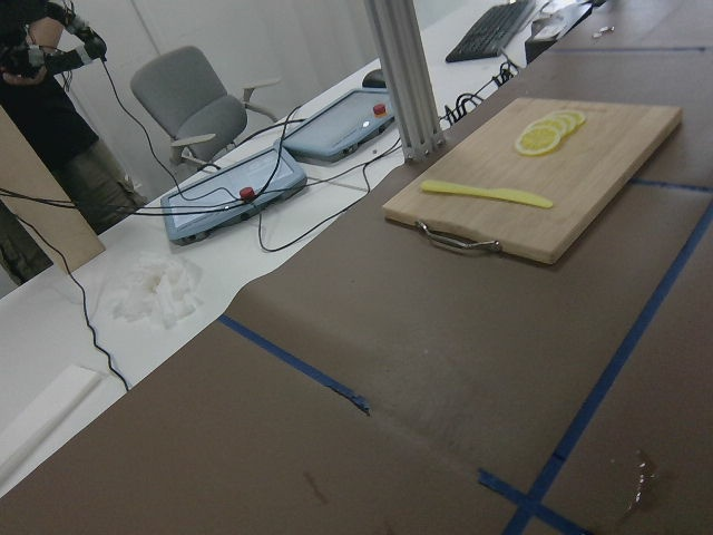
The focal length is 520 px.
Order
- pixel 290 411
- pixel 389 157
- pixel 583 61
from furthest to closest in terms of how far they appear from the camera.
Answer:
pixel 389 157, pixel 583 61, pixel 290 411

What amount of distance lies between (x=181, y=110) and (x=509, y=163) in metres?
1.740

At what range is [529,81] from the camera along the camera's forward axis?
88.4cm

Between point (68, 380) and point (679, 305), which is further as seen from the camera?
point (68, 380)

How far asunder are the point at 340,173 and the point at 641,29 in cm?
60.9

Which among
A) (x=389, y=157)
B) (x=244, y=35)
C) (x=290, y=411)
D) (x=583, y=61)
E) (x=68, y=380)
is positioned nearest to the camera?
(x=290, y=411)

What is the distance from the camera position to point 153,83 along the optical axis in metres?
1.946

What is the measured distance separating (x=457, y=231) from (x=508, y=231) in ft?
0.197

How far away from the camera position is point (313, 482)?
0.411 metres

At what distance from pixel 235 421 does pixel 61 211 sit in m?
0.754

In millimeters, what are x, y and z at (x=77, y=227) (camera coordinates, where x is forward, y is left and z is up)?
(1039, 562, 86)

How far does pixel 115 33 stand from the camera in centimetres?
218.0

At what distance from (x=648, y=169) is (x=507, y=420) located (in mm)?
370

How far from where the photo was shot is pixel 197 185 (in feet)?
3.733

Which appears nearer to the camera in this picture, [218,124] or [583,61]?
[583,61]

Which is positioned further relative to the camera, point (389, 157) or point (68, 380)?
point (389, 157)

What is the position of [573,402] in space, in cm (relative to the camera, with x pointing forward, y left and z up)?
(39.9, -16.6, -10.2)

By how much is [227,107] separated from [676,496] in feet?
7.152

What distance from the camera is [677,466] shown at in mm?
340

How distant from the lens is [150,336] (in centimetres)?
80.6

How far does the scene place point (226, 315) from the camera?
1.999 feet

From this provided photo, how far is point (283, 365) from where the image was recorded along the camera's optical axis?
0.524 metres

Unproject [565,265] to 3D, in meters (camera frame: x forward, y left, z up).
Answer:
(0.514, -0.207, 0.005)
